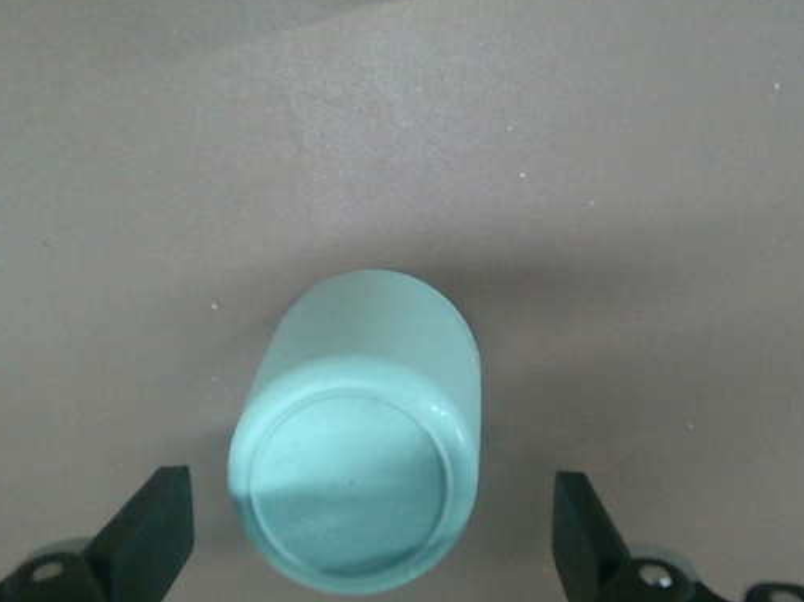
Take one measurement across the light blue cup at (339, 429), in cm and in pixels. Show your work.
Actual span: about 5.3 cm
Edge pixels: (238, 424), (478, 438)
Span in pixels = sqrt((478 - 238)^2 + (438 - 424)^2) = 240 px
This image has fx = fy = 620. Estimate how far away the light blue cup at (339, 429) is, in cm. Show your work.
Depth = focal length * actual span / span in pixels = 620 * 5.3 / 240 = 13.7 cm
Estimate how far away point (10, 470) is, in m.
0.22
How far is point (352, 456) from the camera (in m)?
0.13
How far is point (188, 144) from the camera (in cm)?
20.7
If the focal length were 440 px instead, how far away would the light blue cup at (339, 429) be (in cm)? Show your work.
Depth = focal length * actual span / span in pixels = 440 * 5.3 / 240 = 9.7 cm
